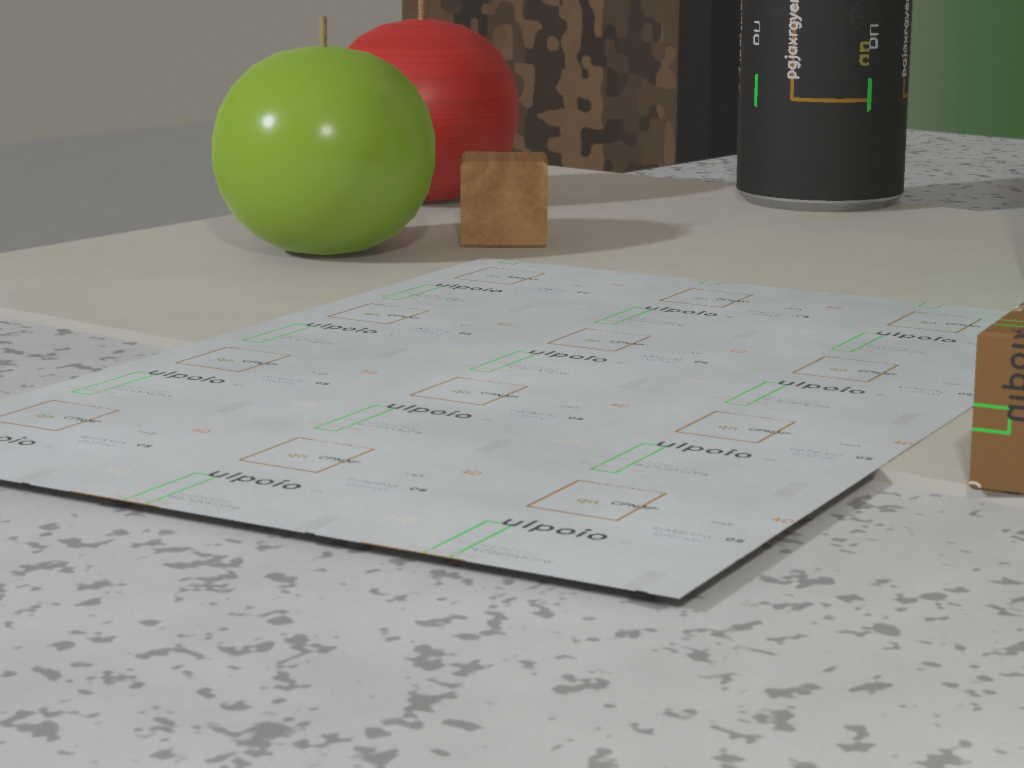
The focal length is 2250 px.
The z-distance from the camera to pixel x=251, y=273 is 73.1 centimetres.
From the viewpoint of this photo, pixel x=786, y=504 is 47.1 centimetres away.
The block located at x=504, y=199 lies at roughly 77.8 centimetres from the camera.
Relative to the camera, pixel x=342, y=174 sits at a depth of 72.9 centimetres.
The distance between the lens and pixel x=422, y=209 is 86.9 centimetres.
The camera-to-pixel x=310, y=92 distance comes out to 73.0 centimetres.
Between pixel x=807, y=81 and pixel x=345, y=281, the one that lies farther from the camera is pixel x=807, y=81.
